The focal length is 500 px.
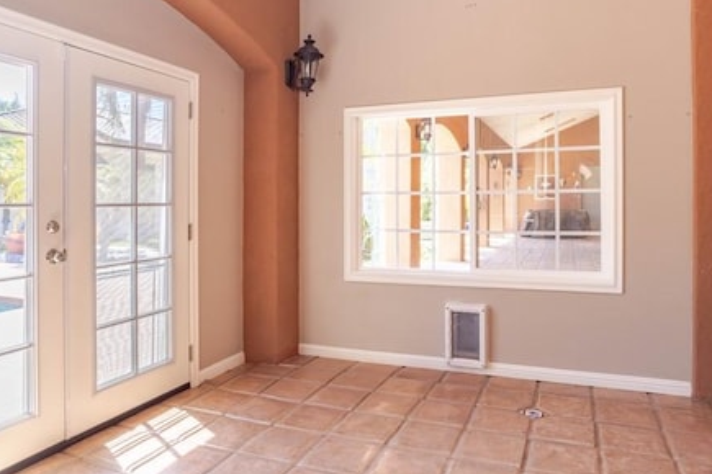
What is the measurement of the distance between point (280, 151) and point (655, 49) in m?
2.61

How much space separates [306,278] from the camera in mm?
4017

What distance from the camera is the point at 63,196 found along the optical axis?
249 centimetres

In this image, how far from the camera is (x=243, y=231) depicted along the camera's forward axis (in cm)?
382

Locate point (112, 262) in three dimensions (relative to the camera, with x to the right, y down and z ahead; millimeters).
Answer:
(-1337, 131, 2785)

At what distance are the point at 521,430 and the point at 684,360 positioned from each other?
127 centimetres

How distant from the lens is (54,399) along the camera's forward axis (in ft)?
8.24

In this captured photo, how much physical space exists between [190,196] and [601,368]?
2929mm

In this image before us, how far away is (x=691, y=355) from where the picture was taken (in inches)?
121

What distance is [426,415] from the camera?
2898 mm

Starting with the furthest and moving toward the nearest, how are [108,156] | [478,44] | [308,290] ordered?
[308,290] → [478,44] → [108,156]

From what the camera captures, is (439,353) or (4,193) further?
(439,353)

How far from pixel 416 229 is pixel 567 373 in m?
1.43

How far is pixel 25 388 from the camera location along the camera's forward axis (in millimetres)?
2398

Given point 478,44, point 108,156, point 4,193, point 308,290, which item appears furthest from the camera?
point 308,290

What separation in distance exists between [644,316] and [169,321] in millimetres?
3021

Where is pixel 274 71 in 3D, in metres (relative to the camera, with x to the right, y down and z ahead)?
(-0.60, -1.23, 3.60)

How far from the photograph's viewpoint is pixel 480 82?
3393mm

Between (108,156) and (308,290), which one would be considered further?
(308,290)

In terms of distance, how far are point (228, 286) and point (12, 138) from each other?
176 centimetres

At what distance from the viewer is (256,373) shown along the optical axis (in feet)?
11.9

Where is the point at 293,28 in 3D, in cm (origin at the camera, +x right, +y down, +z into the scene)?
(-48, -164, 379)
